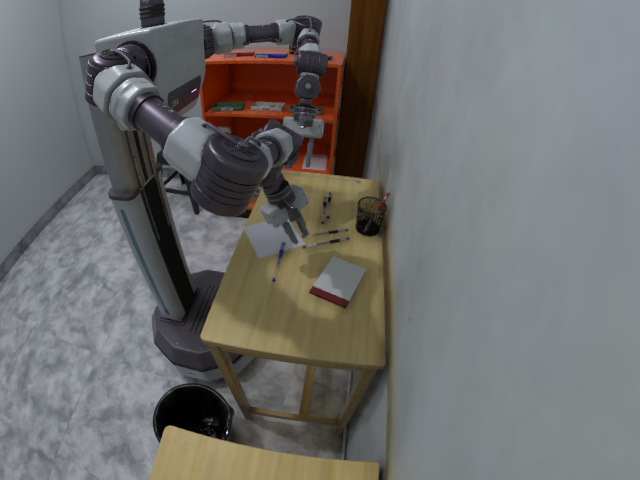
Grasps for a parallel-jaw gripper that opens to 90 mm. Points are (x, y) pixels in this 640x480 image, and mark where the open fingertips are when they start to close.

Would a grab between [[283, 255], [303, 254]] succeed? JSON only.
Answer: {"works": false, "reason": "misses"}

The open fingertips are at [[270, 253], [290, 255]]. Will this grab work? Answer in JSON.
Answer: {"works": true}

